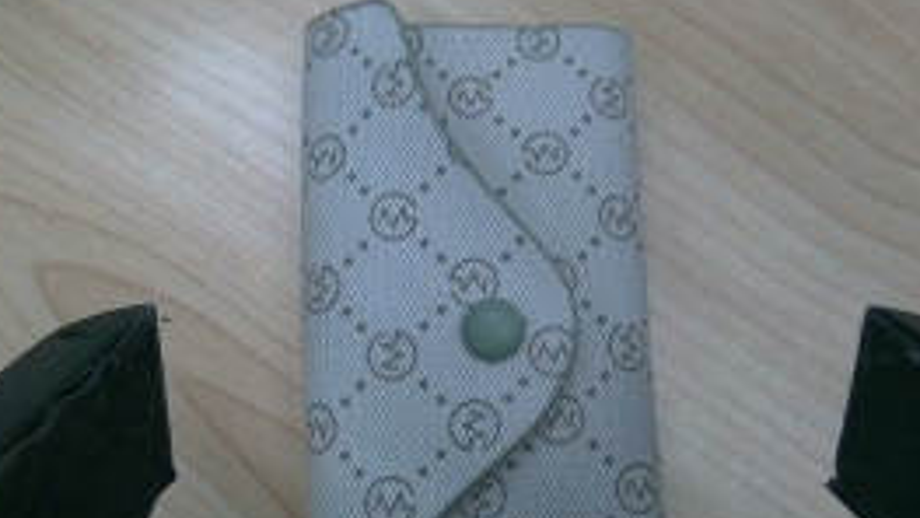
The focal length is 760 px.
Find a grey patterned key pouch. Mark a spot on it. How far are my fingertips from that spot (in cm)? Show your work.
Where the fingertips would meet: at (496, 330), depth ≈ 11.2 cm
Grey patterned key pouch: at (477, 302), depth ≈ 12.9 cm
Forward = object depth - fingertip depth = 12.9 - 11.2 = 1.7 cm
Right of the fingertips ≈ -0.2 cm
Down from the fingertips ≈ -0.4 cm
Distance = √(forward² + right² + down²) = √(1.7² + (-0.2)² + (-0.4)²) = 1.8 cm
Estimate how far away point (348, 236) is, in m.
0.134
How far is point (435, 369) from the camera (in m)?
0.128
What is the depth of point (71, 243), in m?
0.158
